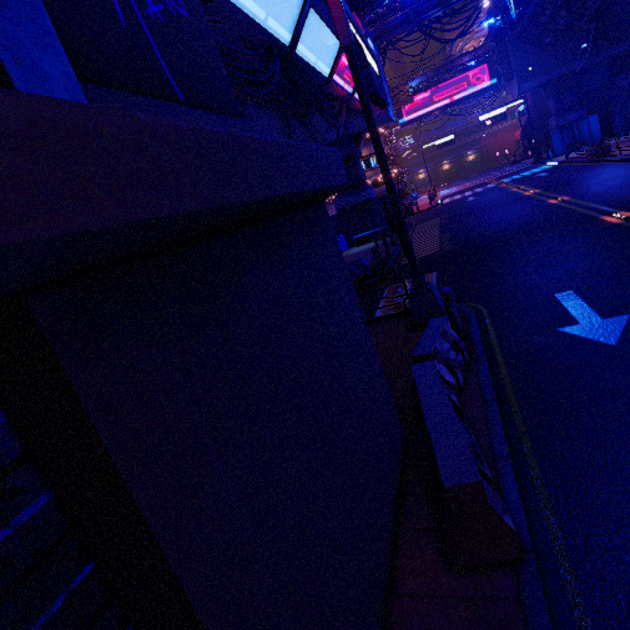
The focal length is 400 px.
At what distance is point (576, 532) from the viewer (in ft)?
12.2

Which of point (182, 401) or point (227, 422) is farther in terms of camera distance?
point (227, 422)

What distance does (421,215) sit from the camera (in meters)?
36.5

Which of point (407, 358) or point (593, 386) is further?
point (407, 358)

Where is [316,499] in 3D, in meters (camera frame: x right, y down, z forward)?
(0.01, 1.28, 2.77)

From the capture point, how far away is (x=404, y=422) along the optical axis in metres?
5.98

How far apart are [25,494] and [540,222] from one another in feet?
61.0

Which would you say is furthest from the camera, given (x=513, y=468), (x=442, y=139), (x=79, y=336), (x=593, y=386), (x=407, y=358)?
(x=442, y=139)

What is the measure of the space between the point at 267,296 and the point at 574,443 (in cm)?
420

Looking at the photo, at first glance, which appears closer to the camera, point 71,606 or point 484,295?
point 71,606

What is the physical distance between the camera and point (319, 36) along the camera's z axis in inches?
573

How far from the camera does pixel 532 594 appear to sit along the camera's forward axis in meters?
3.16

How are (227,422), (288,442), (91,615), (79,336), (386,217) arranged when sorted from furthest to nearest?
(386,217), (288,442), (227,422), (91,615), (79,336)

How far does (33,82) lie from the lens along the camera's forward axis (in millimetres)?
1682

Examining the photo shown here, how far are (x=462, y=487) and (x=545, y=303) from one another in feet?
22.4

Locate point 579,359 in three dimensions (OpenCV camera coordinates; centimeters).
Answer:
(411, 70, 630)

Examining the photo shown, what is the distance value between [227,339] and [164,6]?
3.05 meters

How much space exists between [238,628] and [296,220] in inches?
119

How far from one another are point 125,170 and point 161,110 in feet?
4.81

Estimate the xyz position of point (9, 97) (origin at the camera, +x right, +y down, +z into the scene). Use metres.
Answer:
(-0.86, -0.61, 1.11)

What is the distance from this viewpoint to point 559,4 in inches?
1167

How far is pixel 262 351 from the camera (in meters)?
2.59

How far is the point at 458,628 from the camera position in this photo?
311cm
